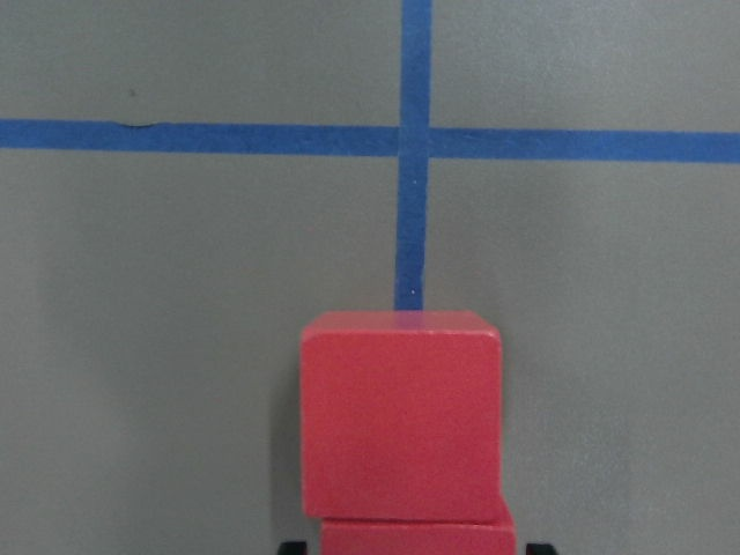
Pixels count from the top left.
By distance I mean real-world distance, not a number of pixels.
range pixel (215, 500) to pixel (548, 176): 6 inches
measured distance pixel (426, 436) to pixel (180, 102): 5 inches
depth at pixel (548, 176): 7 inches
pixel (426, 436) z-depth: 5 inches
